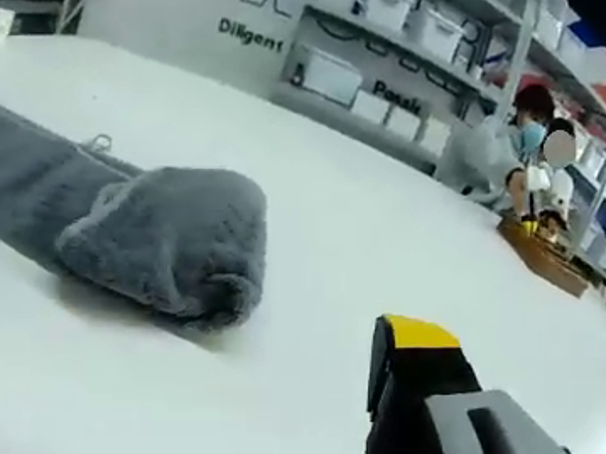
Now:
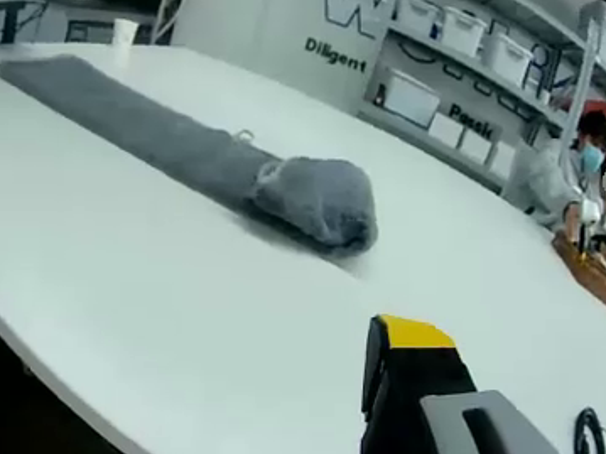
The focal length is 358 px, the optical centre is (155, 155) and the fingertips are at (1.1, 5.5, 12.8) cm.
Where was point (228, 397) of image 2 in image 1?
out of view
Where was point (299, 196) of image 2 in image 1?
[127, 248]
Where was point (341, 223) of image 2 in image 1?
[203, 281]
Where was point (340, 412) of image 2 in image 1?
out of view
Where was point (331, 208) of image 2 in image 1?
[189, 257]
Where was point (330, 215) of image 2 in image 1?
[184, 269]
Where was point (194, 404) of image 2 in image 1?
out of view
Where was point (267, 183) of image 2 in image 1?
[80, 230]
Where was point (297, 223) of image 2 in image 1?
[126, 291]
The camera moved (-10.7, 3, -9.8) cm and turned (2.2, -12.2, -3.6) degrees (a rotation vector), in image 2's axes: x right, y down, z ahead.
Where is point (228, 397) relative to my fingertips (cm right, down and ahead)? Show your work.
Same point in image 1: out of view, so can't triangulate
Estimated depth: about 15.8 cm
Right of the camera: about 3.9 cm
Down from the camera: about 13.1 cm
Offset = (right, down, depth) - fingertips = (3.9, 13.1, 15.8) - (1.1, 5.5, 12.8) = (2.8, 7.6, 3.0) cm
Between the fingers? no
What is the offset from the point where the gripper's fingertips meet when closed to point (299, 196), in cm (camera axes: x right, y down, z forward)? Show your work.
Same point in image 1: (127, 248)
Lens distortion: too large to triangulate
Estimated depth: about 31.2 cm
Right of the camera: about 13.4 cm
Down from the camera: about 3.8 cm
Offset = (right, down, depth) - fingertips = (13.4, 3.8, 31.2) - (1.1, 5.5, 12.8) = (12.3, -1.7, 18.4) cm
Between the fingers? no
